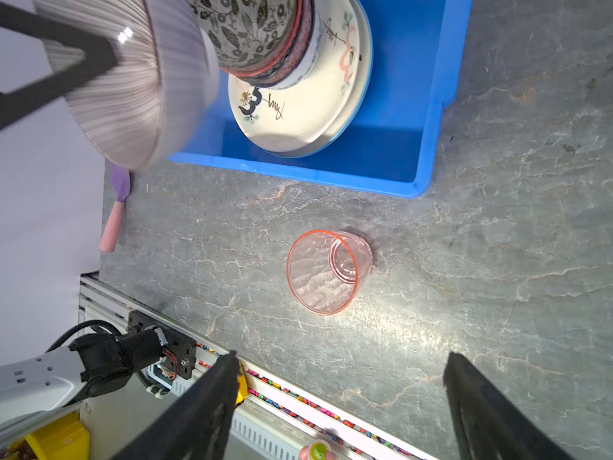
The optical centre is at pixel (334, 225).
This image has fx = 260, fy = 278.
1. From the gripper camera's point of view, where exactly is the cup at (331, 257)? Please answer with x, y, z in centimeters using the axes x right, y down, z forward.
(-1.5, 4.7, 36.0)
